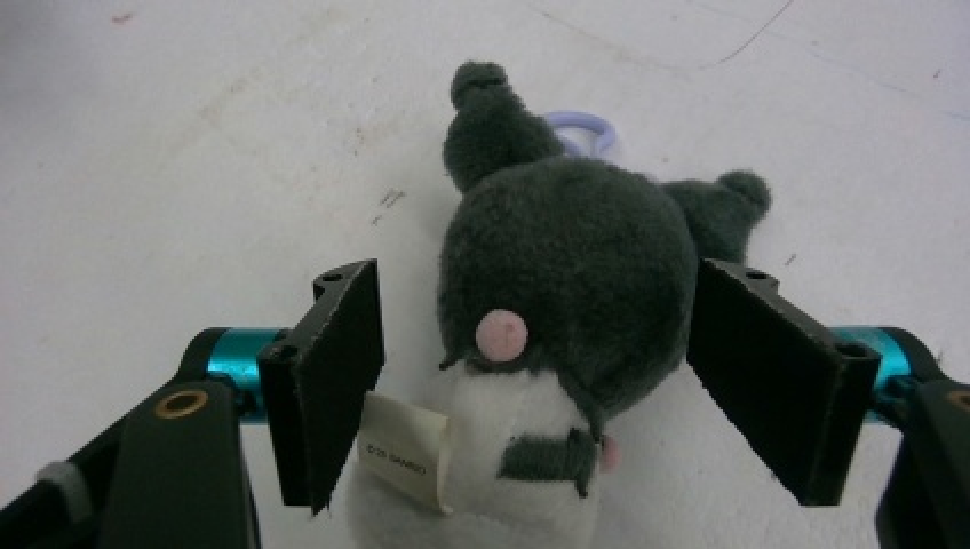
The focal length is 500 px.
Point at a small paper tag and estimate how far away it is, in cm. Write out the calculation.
Pixel: (401, 435)
Opposite edges: (397, 485), (422, 407)
Size in pixels = sqrt((422 - 397)**2 + (485 - 407)**2) = 82 px
Physical size ~ 1.2 cm
Depth = focal length * physical size / size in pixels = 500 * 1.2 / 82 = 7.3 cm
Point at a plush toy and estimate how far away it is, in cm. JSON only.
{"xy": [577, 241], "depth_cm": 8.0}
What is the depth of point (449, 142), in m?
0.113
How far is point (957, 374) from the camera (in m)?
0.124
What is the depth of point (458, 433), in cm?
7.1
